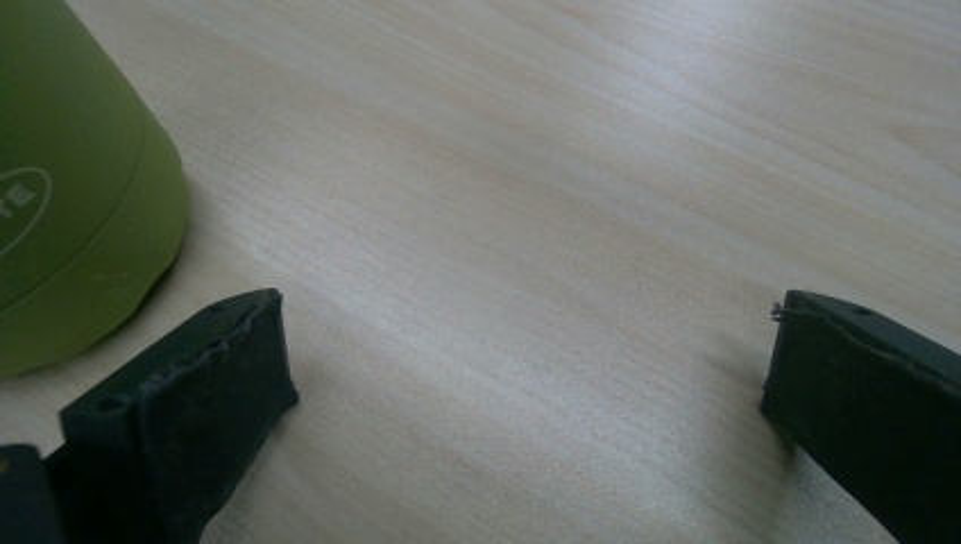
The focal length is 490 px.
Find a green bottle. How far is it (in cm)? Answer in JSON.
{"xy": [91, 175], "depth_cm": 8.0}
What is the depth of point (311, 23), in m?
0.15
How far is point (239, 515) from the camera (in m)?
0.09
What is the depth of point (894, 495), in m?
0.06
